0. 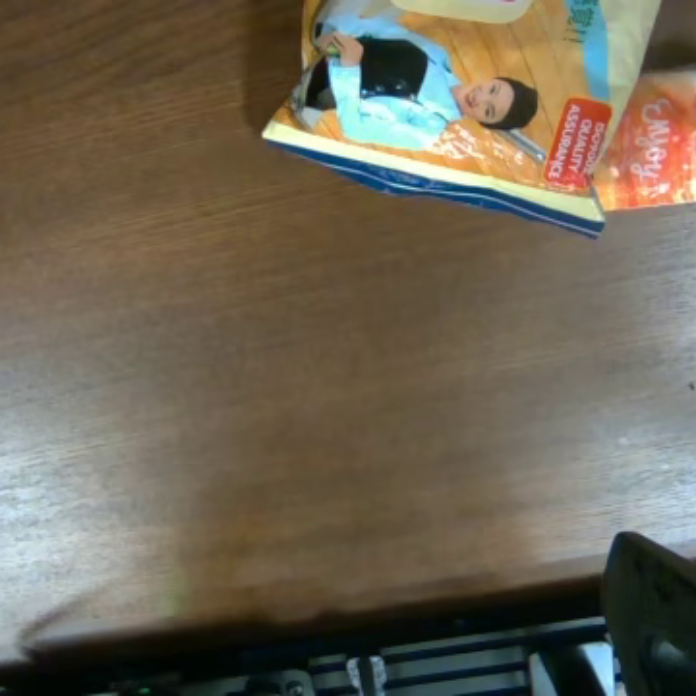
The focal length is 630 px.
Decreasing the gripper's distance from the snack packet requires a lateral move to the right.
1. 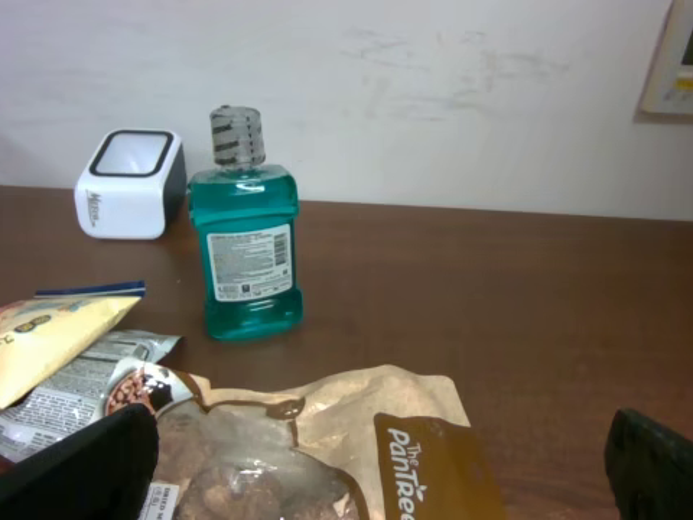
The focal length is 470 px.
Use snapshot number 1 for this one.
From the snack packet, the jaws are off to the right as seen in the photo.
